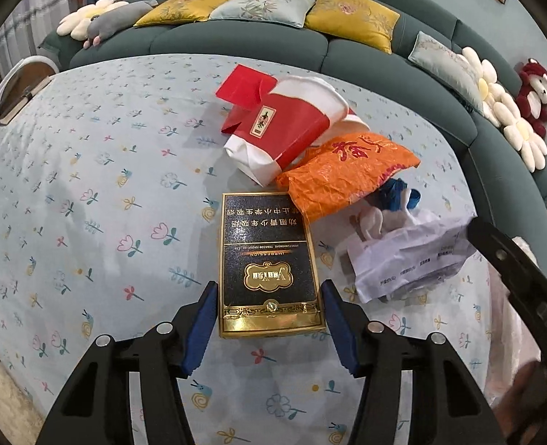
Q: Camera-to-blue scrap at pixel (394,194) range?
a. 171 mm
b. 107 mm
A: a
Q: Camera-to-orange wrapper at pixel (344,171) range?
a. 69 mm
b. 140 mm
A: b
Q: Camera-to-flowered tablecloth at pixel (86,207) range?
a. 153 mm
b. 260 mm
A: a
